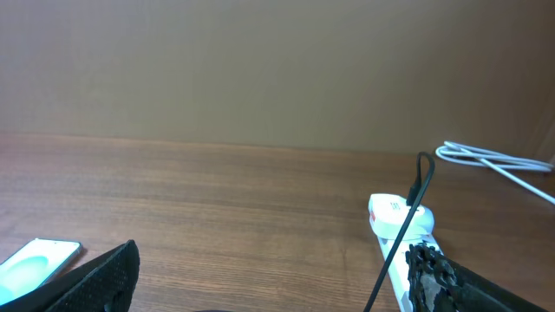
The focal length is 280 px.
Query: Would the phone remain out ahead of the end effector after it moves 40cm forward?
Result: No
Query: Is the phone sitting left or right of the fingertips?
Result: Left, I think.
